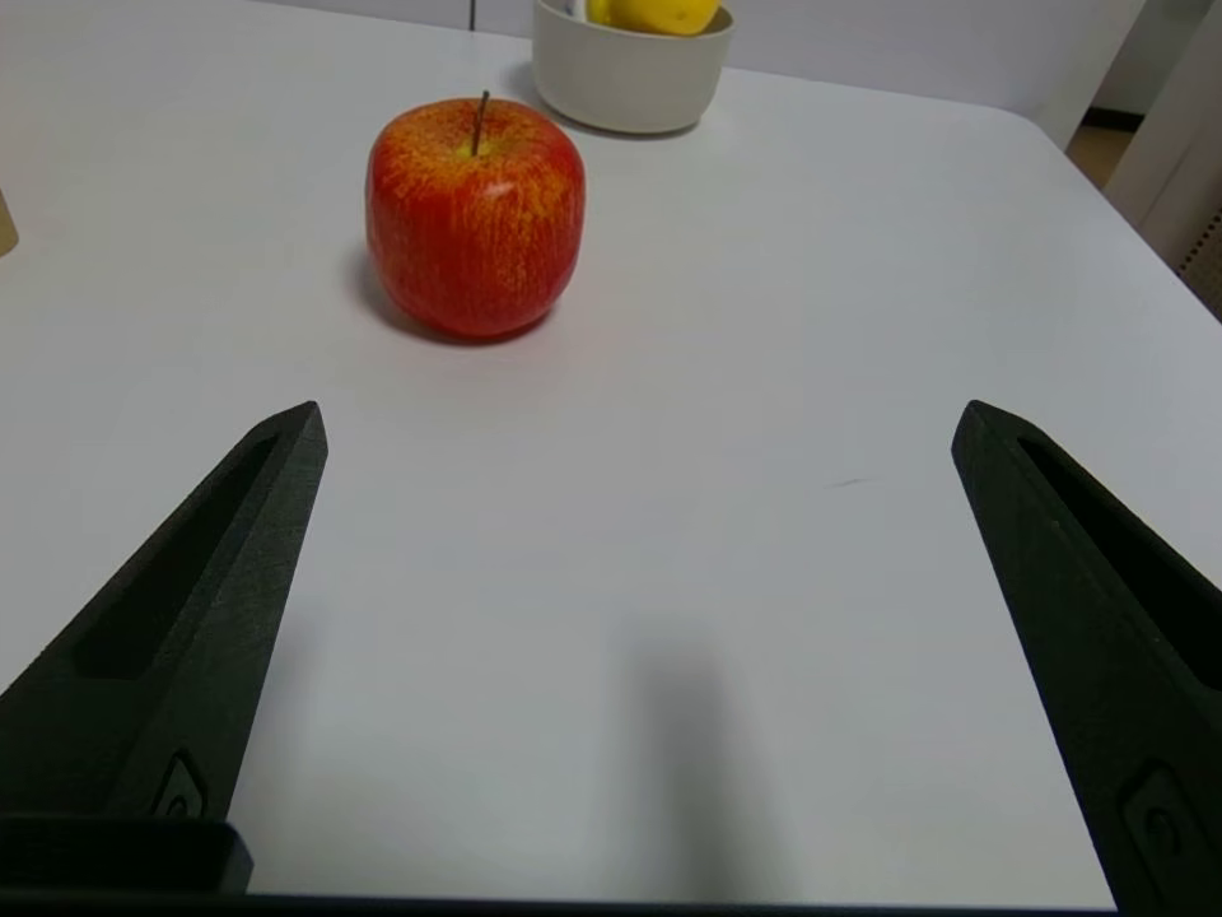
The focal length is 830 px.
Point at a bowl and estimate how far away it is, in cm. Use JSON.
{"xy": [630, 78], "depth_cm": 44.0}
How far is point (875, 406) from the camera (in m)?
0.310
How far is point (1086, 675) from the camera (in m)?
0.092
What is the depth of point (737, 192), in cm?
43.7
